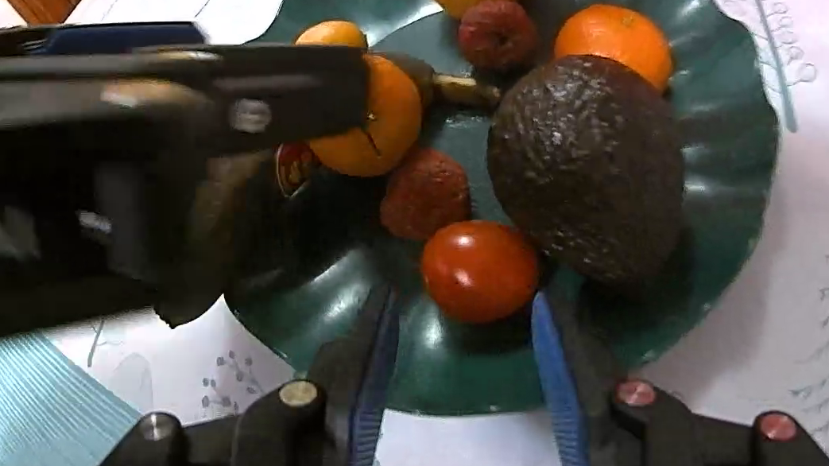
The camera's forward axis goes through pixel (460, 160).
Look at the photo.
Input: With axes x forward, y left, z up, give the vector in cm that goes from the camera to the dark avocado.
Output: (12.4, -3.1, 0.9)
